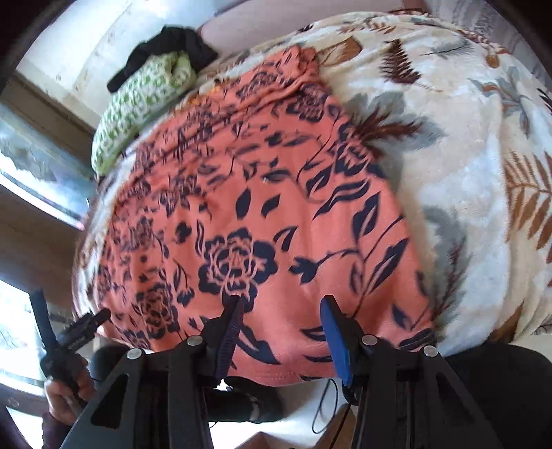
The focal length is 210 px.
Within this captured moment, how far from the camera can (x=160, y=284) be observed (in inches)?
8.17

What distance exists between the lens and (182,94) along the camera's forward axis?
0.49 metres

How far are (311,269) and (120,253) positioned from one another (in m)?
0.32

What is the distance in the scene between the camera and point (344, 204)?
0.15m

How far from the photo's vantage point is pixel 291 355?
0.449 feet

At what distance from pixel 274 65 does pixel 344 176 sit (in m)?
0.28

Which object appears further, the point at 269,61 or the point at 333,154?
the point at 269,61

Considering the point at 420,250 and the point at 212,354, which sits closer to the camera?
the point at 212,354

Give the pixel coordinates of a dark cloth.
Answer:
(166,45)

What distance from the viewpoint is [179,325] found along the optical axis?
184 mm

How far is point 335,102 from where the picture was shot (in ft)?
0.61

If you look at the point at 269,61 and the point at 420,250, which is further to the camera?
the point at 269,61

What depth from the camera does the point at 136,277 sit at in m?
0.22

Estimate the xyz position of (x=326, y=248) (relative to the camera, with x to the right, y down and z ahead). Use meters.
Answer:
(0.034, 0.004, 0.150)

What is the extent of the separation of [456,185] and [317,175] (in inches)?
4.80

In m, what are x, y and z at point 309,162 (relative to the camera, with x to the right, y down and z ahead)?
(0.027, -0.074, 0.185)

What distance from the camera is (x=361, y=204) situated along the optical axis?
0.474ft

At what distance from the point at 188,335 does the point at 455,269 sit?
233 millimetres
